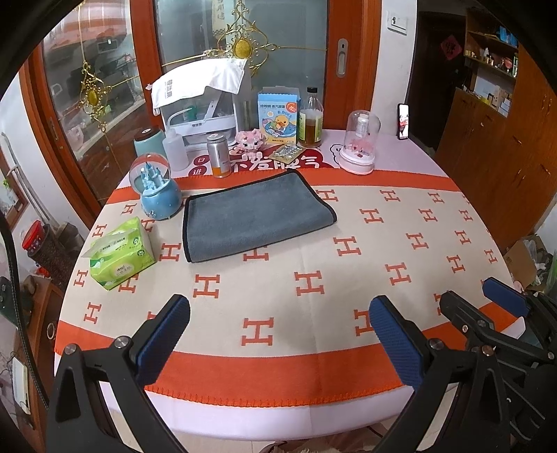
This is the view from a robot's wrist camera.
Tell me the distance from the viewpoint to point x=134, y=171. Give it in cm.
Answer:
36.1 cm
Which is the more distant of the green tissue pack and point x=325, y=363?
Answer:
The green tissue pack
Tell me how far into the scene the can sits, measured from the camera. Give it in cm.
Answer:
49.8 cm
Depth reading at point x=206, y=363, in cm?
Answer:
26.5 cm
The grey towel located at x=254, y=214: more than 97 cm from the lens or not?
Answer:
No
